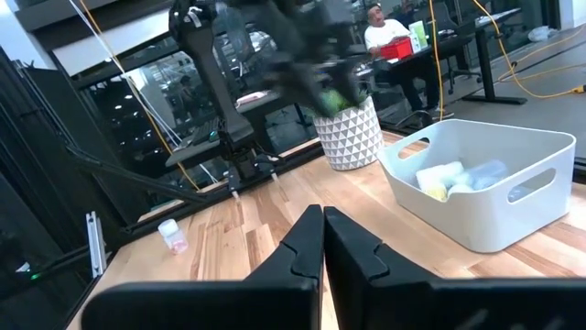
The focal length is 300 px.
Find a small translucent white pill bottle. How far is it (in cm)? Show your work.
Location: (169, 230)
Edges: (164, 222), (183, 251)
Size in pixels = sqrt((183 - 164)**2 + (251 - 222)**2) = 35 px
Real size ~ 7.1 cm
Depth = focal length * real size / size in pixels = 300 * 7.1 / 35 = 60.9 cm
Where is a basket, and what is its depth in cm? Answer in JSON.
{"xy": [482, 220], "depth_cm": 28.2}
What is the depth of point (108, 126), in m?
3.33
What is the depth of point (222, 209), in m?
0.72
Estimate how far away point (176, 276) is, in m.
0.51
